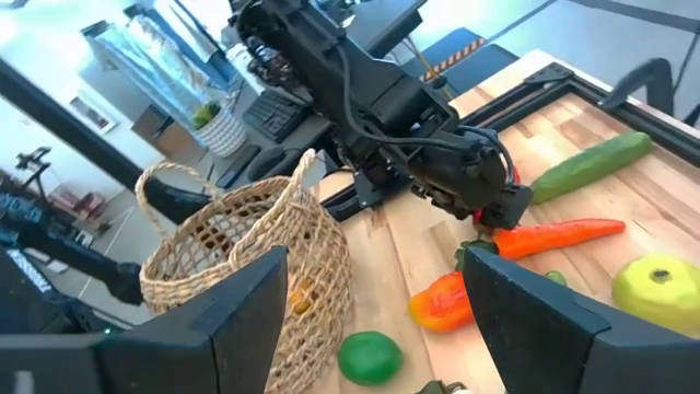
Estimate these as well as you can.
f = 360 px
Looking down the gripper's axis, how far ahead of the tips is the carrot at 547,236, in centimeters? Return JSON.
Answer:
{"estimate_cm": 30.0}
Whether the carrot at 547,236 is to the gripper's right. Return JSON.
Answer:
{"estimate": true}
